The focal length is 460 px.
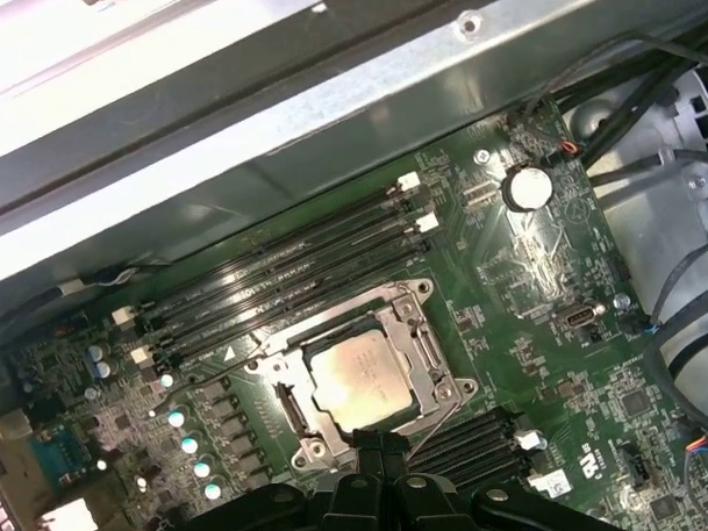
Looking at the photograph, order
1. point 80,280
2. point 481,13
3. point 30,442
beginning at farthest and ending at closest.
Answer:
point 30,442
point 80,280
point 481,13

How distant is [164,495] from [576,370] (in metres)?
0.224

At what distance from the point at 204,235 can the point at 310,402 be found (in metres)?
0.096

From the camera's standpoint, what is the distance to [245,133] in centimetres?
8.0

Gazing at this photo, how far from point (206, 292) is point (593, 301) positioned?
7.59 inches

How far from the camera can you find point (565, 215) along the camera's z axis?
22.9 cm

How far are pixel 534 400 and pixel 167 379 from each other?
18.5 cm

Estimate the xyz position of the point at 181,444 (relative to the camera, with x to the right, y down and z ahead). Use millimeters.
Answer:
(-86, 90, 227)

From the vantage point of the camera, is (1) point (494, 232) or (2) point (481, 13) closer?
(2) point (481, 13)

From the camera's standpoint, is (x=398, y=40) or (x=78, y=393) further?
(x=78, y=393)

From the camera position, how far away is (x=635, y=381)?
233mm

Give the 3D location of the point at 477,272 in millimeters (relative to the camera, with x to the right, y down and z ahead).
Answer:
(62, 4, 230)

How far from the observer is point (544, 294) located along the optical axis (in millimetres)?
231

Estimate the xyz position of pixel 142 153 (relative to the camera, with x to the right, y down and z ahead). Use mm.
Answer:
(-37, -19, 80)

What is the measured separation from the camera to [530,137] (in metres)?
0.227

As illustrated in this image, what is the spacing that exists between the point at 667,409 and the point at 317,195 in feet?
0.689

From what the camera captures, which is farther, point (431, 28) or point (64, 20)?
point (64, 20)

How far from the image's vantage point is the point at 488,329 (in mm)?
232

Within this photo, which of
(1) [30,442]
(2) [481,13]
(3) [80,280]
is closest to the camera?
(2) [481,13]

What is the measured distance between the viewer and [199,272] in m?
0.230

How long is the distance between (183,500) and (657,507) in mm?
249

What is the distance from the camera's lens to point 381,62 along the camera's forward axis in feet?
0.260

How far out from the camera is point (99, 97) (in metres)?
0.233
